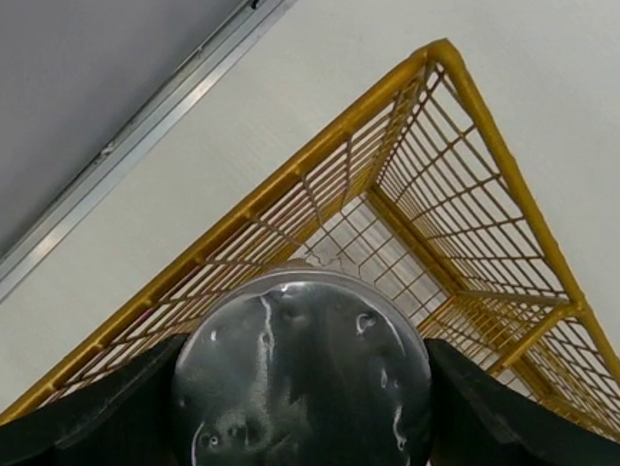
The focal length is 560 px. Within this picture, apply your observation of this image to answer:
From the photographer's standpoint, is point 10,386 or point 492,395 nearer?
point 492,395

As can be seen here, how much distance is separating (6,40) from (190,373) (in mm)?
222

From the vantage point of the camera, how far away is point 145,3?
1.056 ft

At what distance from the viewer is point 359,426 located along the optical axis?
10.9 cm

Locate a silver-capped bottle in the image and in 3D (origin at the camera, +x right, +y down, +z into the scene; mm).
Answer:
[296,360], at (-3, 26, 111)

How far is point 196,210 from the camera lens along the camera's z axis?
35.5 cm

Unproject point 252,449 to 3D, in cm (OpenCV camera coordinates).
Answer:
(-1.2, 4.4, 11.0)

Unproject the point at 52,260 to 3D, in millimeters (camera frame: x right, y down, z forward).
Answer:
(-164, 18, 359)

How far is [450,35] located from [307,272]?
0.285 m

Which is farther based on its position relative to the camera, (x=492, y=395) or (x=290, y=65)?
(x=290, y=65)

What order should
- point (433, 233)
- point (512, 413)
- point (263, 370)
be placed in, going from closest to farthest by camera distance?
point (512, 413) → point (263, 370) → point (433, 233)

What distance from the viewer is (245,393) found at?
111mm

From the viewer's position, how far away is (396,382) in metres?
0.110

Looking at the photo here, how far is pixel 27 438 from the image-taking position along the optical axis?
3.10 inches

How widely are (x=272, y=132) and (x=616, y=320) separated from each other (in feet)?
0.804

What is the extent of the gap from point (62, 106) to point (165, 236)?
94 millimetres

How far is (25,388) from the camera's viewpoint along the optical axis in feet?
1.164

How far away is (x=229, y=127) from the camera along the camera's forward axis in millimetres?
358
